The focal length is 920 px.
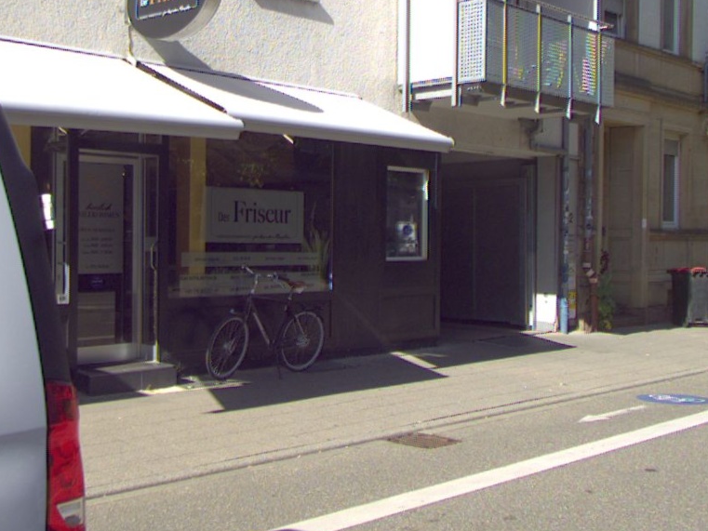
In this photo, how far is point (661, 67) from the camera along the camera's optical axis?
1793 cm

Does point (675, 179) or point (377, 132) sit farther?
point (675, 179)

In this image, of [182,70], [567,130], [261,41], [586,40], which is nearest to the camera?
[182,70]

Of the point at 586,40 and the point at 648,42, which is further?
the point at 648,42

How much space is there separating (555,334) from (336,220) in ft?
16.1

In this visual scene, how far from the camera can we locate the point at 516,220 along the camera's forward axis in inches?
628

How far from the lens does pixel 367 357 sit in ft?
38.2

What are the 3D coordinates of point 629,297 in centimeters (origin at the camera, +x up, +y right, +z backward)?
(-54, 492, -1789)

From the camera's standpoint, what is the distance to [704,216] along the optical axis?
771 inches

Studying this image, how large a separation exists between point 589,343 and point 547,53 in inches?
162

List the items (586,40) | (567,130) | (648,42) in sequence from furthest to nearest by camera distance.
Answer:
1. (648,42)
2. (567,130)
3. (586,40)

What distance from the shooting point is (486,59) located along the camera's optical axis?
11.4 meters

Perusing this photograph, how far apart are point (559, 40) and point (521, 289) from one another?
15.4 ft

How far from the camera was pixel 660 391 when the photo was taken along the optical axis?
34.8ft

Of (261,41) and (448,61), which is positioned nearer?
(261,41)

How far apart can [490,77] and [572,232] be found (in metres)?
4.55

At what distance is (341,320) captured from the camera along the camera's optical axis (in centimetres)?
1148

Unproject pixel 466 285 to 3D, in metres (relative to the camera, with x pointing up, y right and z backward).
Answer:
(-0.33, 1.92, -16.68)

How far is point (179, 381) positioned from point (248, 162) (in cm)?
423

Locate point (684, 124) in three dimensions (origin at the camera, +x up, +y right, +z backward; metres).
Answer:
(2.60, 6.18, -18.78)

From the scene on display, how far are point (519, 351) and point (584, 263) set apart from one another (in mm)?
3759

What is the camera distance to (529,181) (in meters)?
15.7

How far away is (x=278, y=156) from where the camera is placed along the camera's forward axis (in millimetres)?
12106
